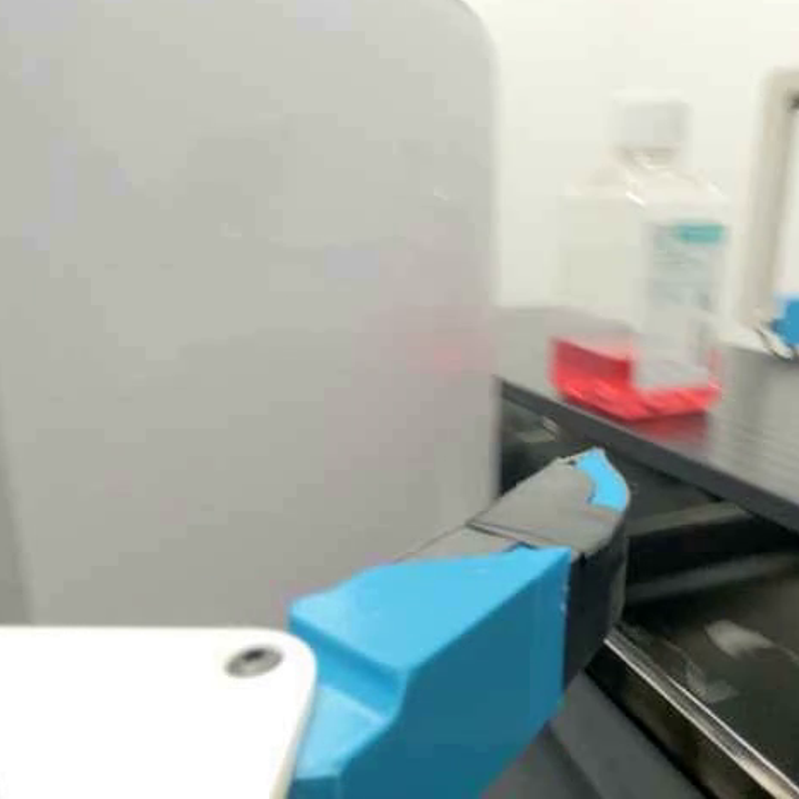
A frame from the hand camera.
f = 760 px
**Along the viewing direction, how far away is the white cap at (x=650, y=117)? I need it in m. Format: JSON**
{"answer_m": 0.383}

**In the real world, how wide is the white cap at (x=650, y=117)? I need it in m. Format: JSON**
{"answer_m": 0.037}

